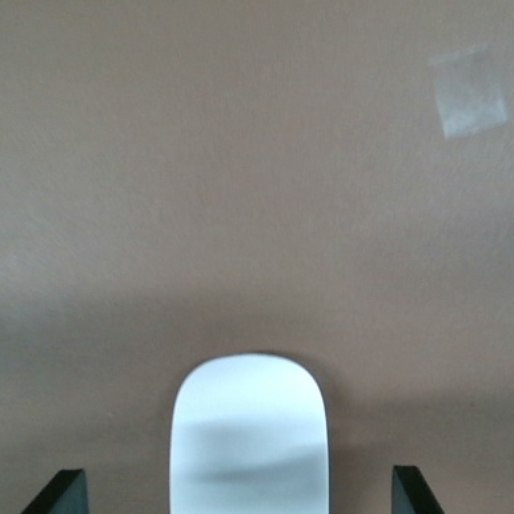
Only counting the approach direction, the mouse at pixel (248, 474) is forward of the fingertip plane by 1.3 inches.
